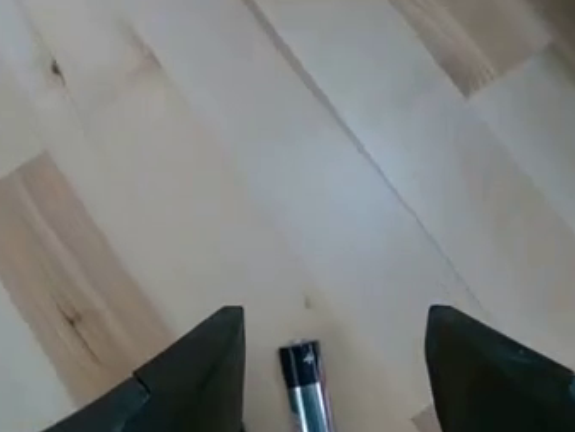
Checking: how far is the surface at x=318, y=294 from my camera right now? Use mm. 190 mm.
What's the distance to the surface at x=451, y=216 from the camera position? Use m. 0.198 m.
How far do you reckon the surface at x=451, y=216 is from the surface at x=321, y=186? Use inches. 1.9 in.
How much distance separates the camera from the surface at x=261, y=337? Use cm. 18.6 cm.
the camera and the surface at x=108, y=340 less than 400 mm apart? Yes.
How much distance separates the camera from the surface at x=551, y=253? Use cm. 19.6 cm.
